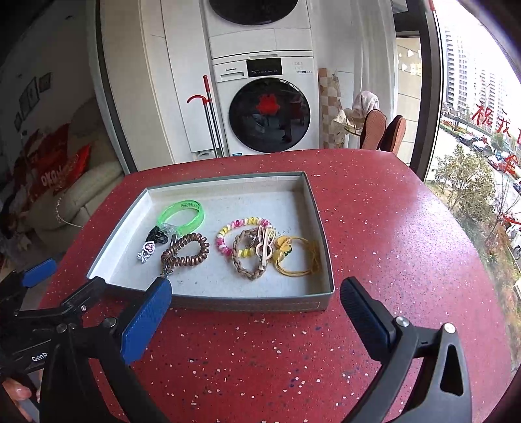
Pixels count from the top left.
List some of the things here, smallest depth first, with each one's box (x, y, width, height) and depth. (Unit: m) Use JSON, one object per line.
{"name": "braided beige bracelet", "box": [231, 228, 34, 52], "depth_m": 0.206}
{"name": "brown coiled hair tie", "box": [161, 233, 48, 43], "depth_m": 0.222}
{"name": "yellow hair tie", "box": [272, 236, 48, 41], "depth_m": 0.227}
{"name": "colorful beaded bracelet", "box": [216, 217, 54, 40], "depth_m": 0.235}
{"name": "green bracelet", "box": [157, 200, 47, 37], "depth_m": 0.270}
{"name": "shallow white box", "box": [87, 172, 247, 139], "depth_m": 0.308}
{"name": "brown chair", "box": [379, 115, 27, 40], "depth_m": 0.692}
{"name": "brown chair", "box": [360, 109, 27, 41], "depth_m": 0.699}
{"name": "white washing machine", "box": [213, 51, 107, 105], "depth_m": 1.035}

